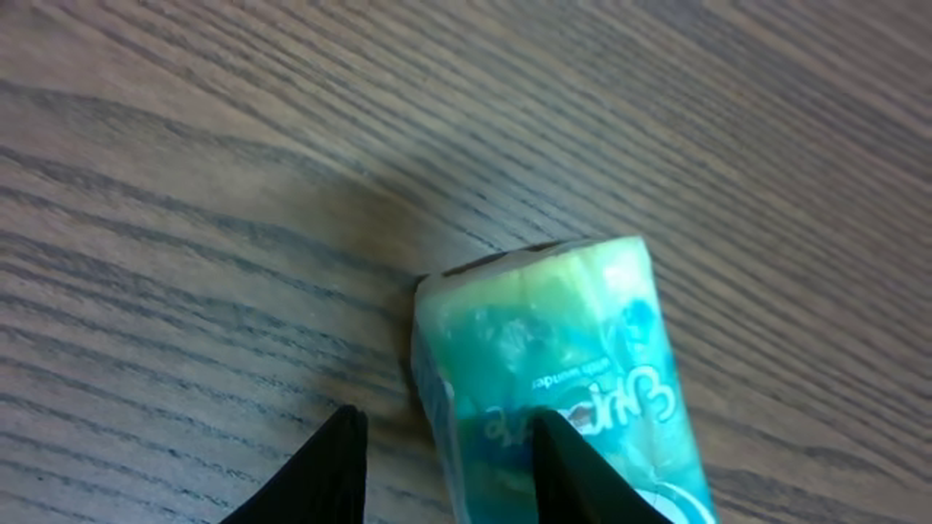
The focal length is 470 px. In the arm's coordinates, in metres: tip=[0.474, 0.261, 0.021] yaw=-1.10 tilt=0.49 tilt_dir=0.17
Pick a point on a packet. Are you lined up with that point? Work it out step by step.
Packet: pixel (584, 350)
Spot straight below the gripper: (460, 433)
Error right in the picture ≈ 0.022 m
Error up in the picture ≈ 0.018 m
Picture right, in the arm's axes = (cos(yaw), sin(yaw)) = (cos(-1.10), sin(-1.10)) = (0.454, -0.891)
Picture up, in the arm's axes = (-sin(yaw), cos(yaw)) = (0.891, 0.454)
Move = error right × picture right + error up × picture up = 0.022 × (0.454, -0.891) + 0.018 × (0.891, 0.454) = (0.026, -0.011) m
New position = tip + move = (0.474, 0.261) + (0.026, -0.011) = (0.500, 0.250) m
Distance to move = √(0.026² + (-0.011)²) = 0.028 m
Lined up (within 0.02 m)? 0.028 ≥ 0.02, so no
